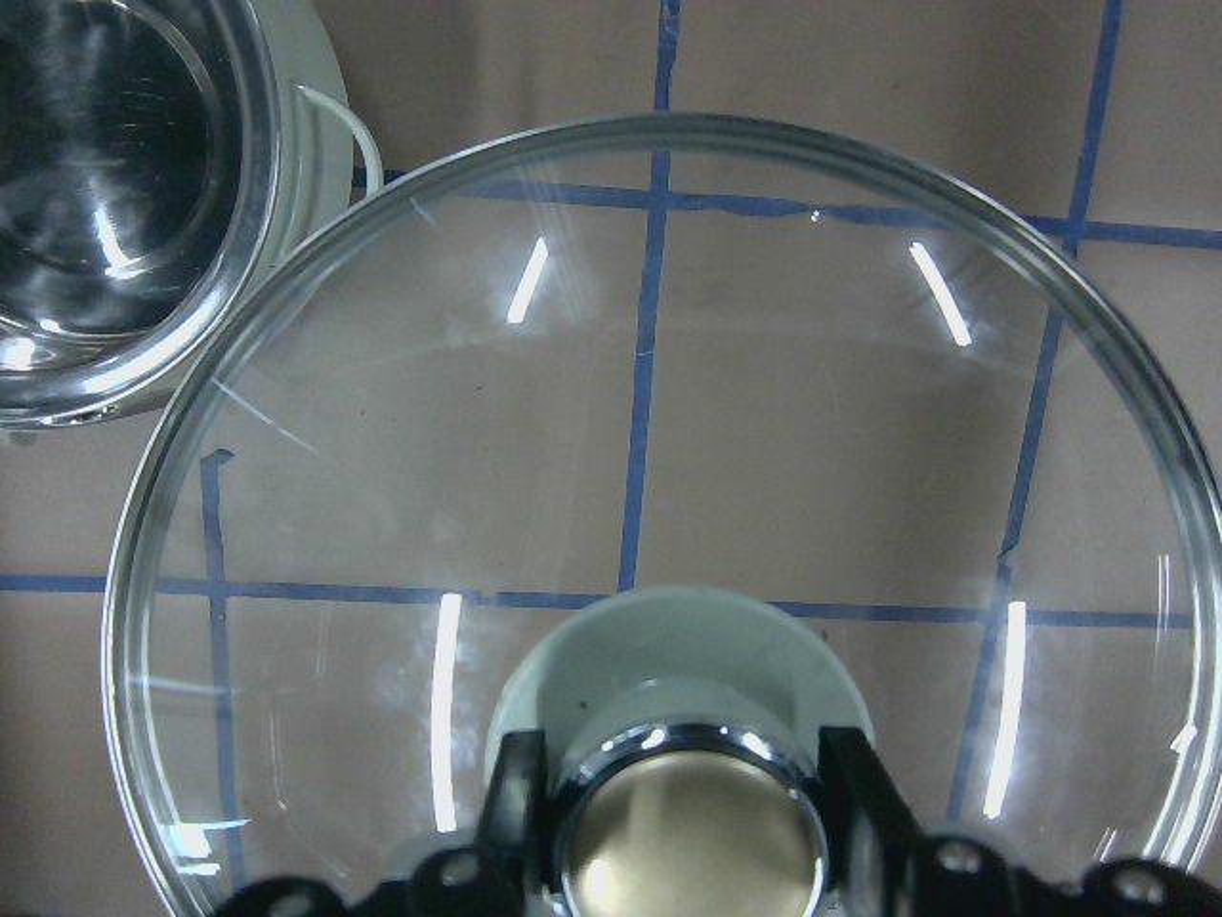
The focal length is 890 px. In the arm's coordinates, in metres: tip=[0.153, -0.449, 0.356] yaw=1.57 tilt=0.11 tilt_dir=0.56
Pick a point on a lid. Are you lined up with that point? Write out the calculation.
Lid: pixel (753, 358)
Where the gripper would land: (680, 778)
Gap right in the image ≈ 0.088 m
Gap up in the image ≈ 0.042 m
Image right, in the arm's axes = (cos(yaw), sin(yaw)) = (cos(1.57), sin(1.57)) = (0.001, 1.000)
Image up, in the arm's axes = (-sin(yaw), cos(yaw)) = (-1.000, 0.001)
Move = gap right × image right + gap up × image up = 0.088 × (0.001, 1.000) + 0.042 × (-1.000, 0.001) = (-0.042, 0.088) m
Goal = tip + move = (0.153, -0.449) + (-0.042, 0.088) = (0.111, -0.361) m
Length of the move = √((-0.042)² + 0.088²) = 0.098 m
Lined up (within 0.02 m)? 0.098 ≥ 0.02, so no
